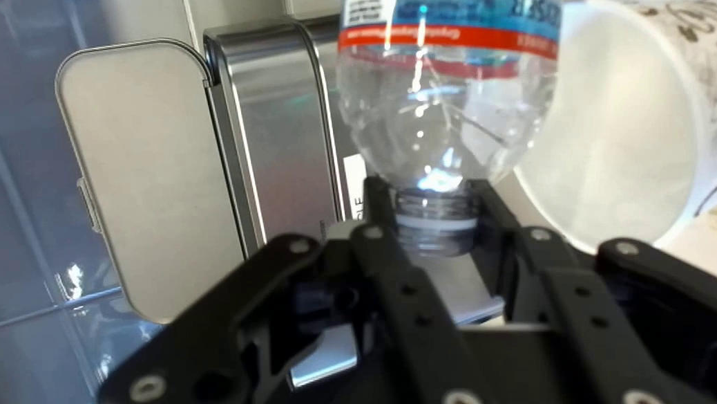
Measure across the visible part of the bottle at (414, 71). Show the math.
Real span ≈ 6.3 cm
Edge pixels: (337, 64), (553, 85)
Span in the image = √((553 - 337)² + (85 - 64)²) = 217 px
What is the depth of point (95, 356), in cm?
59.9
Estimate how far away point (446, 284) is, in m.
0.331
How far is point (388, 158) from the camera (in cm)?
15.4
